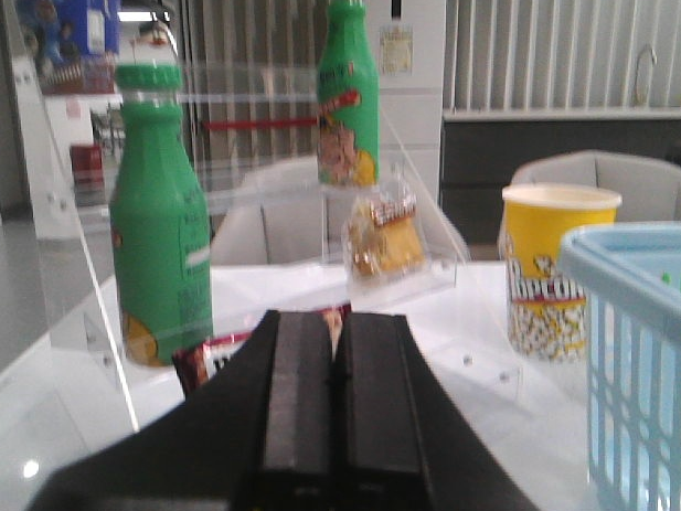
Who's farther from the camera here, pixel (x=549, y=340) or pixel (x=300, y=438)? pixel (x=549, y=340)
Depth to pixel (x=551, y=215), please. (in meters) about 0.557 m
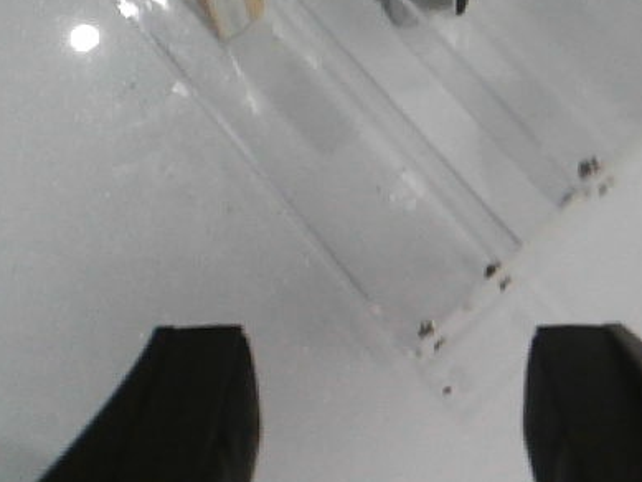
Who's farther from the camera here, pixel (x=261, y=132) or pixel (x=441, y=0)? pixel (x=261, y=132)
Depth to pixel (x=512, y=425), please. (in meters) about 0.295 m
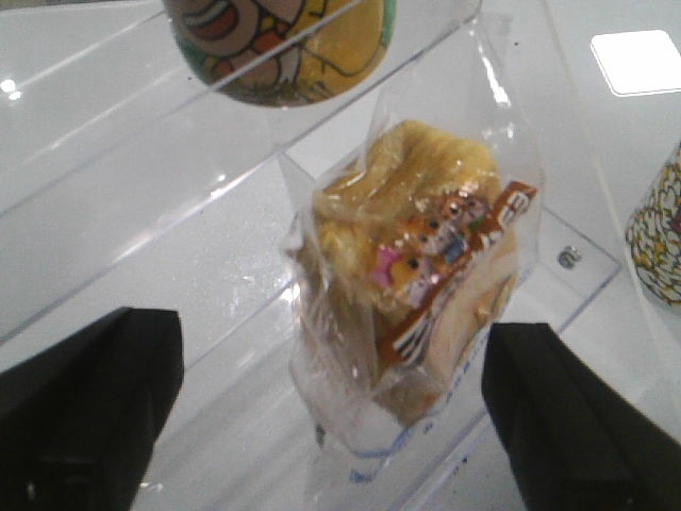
Who's farther from the camera here, pixel (x=302, y=471) or pixel (x=359, y=336)? pixel (x=302, y=471)
Depth to pixel (x=217, y=478), please. (in meters) about 0.277 m
